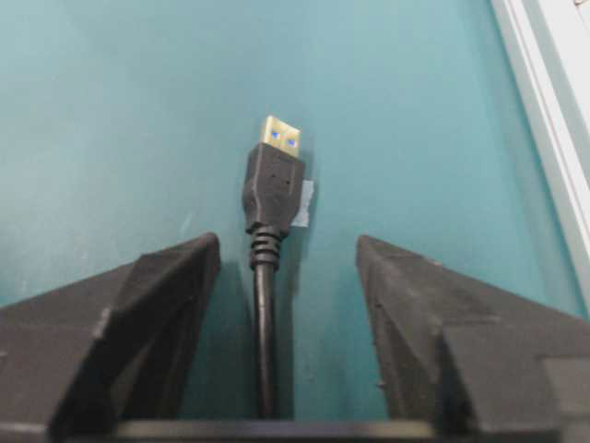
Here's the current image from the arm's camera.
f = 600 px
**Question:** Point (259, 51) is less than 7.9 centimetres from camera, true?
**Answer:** no

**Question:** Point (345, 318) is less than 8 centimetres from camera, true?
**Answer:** no

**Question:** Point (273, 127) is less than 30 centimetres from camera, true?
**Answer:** yes

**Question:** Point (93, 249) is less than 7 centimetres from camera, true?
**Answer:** no

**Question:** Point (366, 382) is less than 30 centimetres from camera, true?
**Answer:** yes

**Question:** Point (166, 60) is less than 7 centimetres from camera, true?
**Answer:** no

